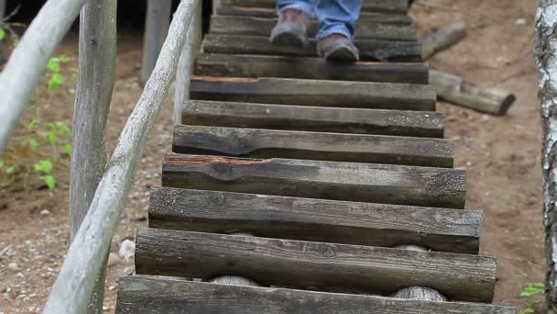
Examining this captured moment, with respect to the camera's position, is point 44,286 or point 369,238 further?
point 44,286

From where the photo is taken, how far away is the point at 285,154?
277cm

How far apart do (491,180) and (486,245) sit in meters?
0.96

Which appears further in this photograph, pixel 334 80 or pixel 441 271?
pixel 334 80

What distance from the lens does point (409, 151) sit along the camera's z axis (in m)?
2.74

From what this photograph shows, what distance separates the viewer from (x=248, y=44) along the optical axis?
3.56m

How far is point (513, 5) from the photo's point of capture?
24.9ft

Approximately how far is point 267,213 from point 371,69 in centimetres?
129

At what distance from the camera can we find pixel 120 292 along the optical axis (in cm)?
203

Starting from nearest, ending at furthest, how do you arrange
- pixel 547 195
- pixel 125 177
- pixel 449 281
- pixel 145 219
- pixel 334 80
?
pixel 125 177, pixel 449 281, pixel 547 195, pixel 334 80, pixel 145 219

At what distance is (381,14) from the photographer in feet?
13.3

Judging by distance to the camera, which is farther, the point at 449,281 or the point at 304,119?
the point at 304,119

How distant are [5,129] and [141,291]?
3.12ft

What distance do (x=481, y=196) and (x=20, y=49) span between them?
163 inches

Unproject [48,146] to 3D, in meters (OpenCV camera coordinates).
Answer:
(-1.77, -0.08, 4.96)

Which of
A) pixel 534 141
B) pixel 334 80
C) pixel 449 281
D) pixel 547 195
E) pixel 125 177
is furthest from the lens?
pixel 534 141

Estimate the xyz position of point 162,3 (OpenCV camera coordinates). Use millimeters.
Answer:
(-1035, -1370, 5773)

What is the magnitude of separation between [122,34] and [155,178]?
269cm

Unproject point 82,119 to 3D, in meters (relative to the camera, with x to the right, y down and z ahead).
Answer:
(-0.70, -0.13, 2.31)

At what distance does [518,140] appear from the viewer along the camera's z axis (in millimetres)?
5574

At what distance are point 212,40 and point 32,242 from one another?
166 centimetres

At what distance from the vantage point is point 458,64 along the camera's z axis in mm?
6746

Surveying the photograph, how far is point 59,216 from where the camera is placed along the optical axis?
4.27 meters
